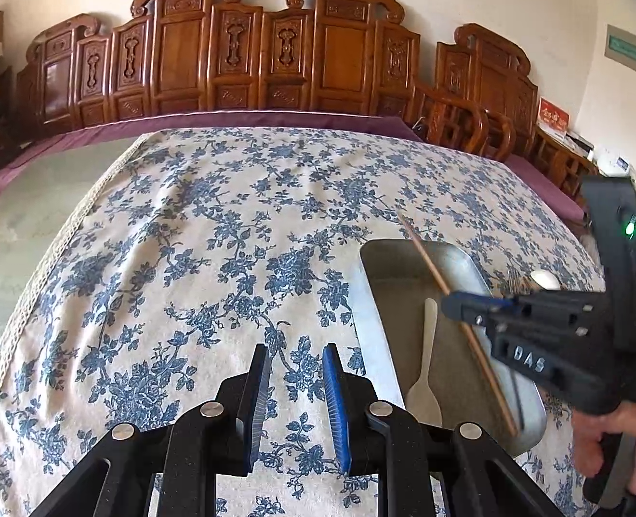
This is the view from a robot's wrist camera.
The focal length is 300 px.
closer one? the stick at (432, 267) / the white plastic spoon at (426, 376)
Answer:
the white plastic spoon
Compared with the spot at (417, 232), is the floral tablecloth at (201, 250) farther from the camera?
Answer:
no
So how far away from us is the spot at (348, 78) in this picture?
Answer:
roughly 1122 millimetres
